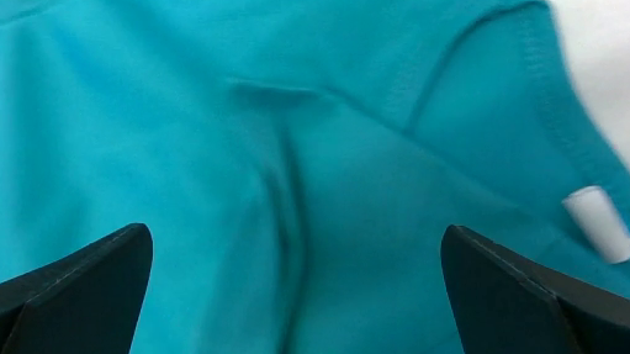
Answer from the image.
I'm trying to figure out the layout here. Is the cloth near 274,120 on the left or the right of the white neck label near 597,223 in the photo? left
Determine whether the cloth near 274,120 is down or up from the white neck label near 597,223 in the image. up
Can you confirm whether the white neck label near 597,223 is narrower than 3 cm? Yep.
